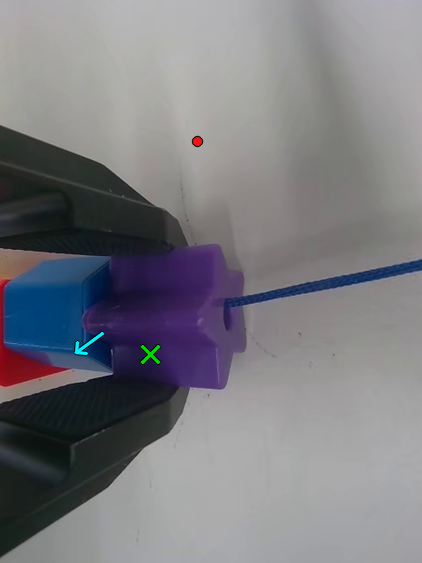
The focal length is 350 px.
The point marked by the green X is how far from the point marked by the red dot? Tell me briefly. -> That's roughly 6.7 centimetres.
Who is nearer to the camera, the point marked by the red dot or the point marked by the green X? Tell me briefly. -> The nearer one is the point marked by the green X.
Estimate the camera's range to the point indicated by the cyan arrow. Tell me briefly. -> The camera is 8.7 centimetres from the point indicated by the cyan arrow.
